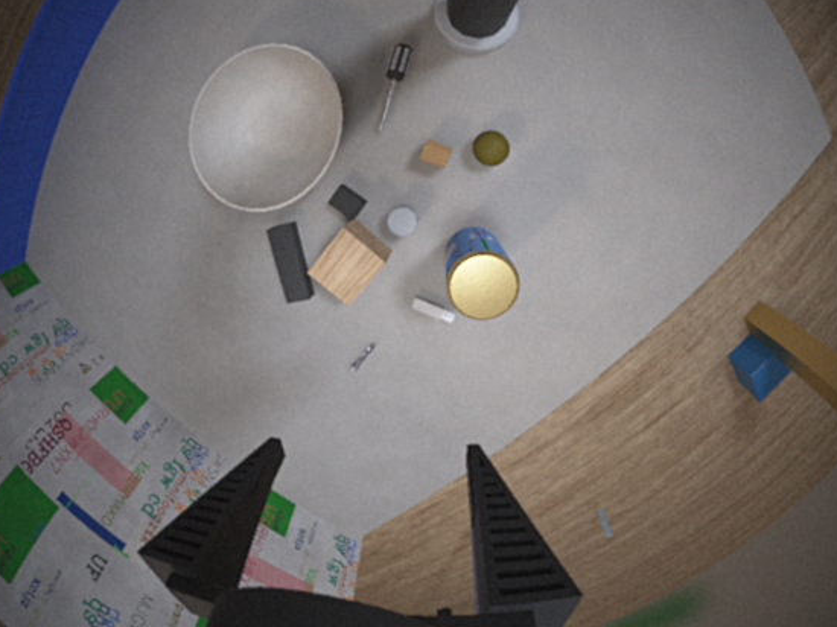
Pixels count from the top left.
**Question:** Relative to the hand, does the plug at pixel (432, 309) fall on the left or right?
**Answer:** right

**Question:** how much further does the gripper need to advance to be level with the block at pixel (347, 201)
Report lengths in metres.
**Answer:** 0.301

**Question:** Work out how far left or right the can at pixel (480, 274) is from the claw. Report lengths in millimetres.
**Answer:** 63 right

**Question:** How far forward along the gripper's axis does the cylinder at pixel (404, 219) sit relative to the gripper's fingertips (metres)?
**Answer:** 0.291

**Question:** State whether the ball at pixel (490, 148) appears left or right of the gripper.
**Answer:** right

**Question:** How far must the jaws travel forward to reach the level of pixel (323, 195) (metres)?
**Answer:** 0.321

